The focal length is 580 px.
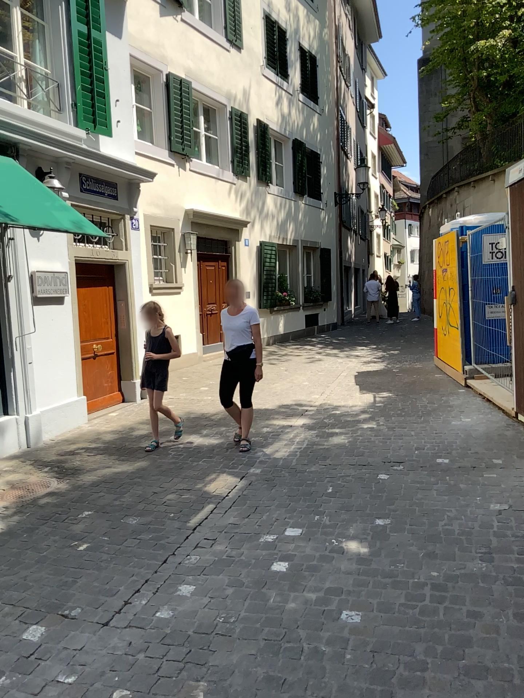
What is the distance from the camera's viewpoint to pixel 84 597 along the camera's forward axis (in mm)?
3020

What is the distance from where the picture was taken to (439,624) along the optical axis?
2584 mm

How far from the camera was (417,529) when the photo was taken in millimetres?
3559

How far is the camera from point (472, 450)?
4.98m

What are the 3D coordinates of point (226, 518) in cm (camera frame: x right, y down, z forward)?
(-25, 116, 395)

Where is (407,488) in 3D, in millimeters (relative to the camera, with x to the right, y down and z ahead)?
(1051, 1034, 4258)

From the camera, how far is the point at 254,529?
3.75m

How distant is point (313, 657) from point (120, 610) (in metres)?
1.03

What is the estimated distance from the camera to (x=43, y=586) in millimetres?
3133

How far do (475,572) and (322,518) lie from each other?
1.11 m

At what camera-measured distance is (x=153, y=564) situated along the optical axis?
3.35 meters

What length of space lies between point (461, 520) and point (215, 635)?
176cm

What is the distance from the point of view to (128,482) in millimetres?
4684

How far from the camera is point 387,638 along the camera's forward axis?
2520 mm

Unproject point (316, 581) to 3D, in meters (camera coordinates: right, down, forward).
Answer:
(0.28, 1.23, 3.05)
